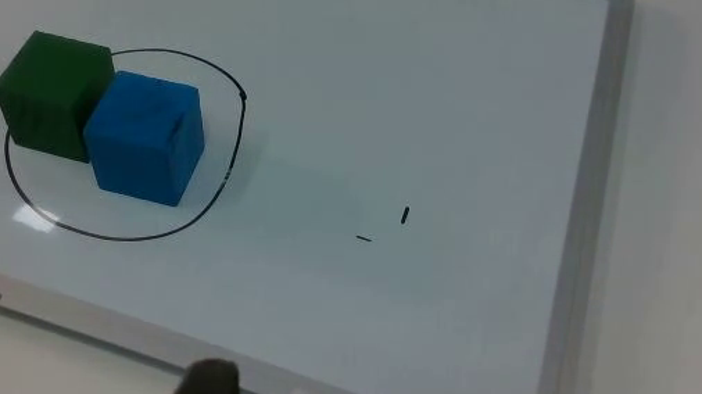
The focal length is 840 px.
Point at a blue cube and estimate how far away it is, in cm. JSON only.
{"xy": [143, 132], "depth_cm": 45.2}
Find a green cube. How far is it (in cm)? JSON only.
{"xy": [50, 86], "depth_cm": 47.5}
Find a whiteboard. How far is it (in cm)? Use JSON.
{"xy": [365, 242], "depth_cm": 47.0}
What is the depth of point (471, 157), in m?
0.512
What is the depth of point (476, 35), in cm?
58.5
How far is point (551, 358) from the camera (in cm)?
42.4
